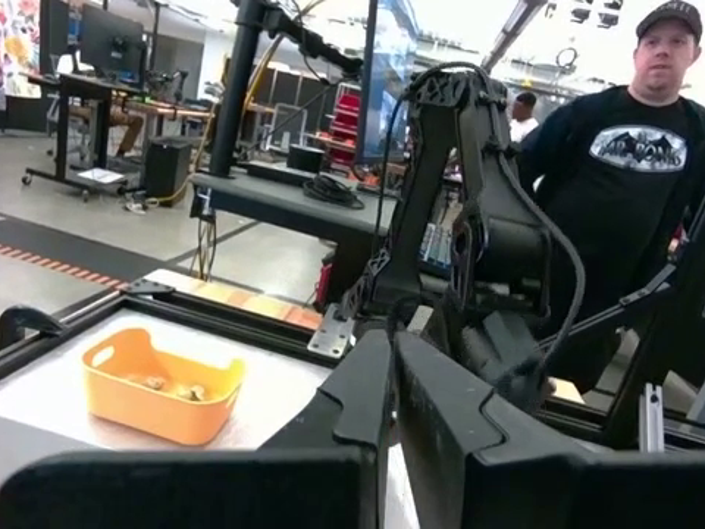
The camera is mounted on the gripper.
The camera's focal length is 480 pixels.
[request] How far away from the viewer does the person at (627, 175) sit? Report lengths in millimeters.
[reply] Around 1223 mm
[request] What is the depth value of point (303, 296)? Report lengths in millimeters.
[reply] Around 2992 mm
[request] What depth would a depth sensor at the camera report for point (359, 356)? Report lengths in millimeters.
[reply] Around 89 mm
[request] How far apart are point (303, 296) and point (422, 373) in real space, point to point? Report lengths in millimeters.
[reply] Around 2933 mm
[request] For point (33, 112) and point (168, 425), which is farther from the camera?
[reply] Point (33, 112)
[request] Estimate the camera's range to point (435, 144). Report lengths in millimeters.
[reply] Around 571 mm
